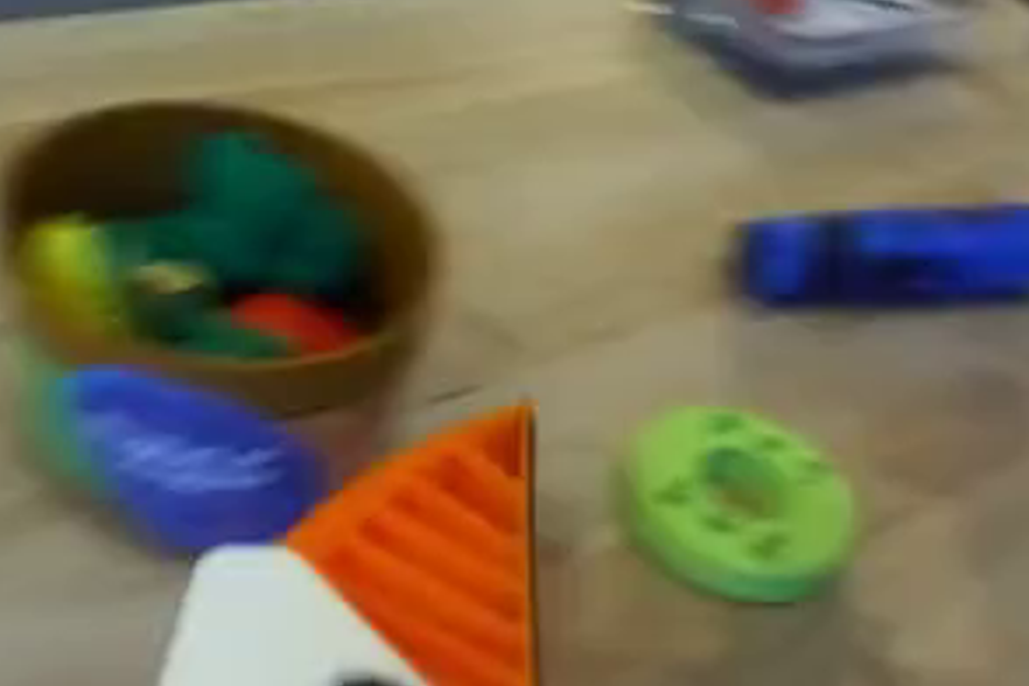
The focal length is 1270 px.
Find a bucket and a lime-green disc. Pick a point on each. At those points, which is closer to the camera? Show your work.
Bucket: at (208, 442), depth ≈ 37.0 cm
Lime-green disc: at (736, 495), depth ≈ 50.3 cm
Compare the depths: 37.0 < 50.3
Closer to the camera: bucket
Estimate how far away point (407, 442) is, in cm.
48.3
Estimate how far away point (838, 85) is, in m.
0.819
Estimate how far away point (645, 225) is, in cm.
64.0
